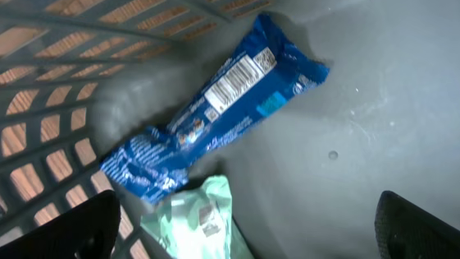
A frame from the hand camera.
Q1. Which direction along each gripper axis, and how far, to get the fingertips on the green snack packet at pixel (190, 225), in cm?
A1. 3.9 centimetres left, 9.0 centimetres down and 6.9 centimetres forward.

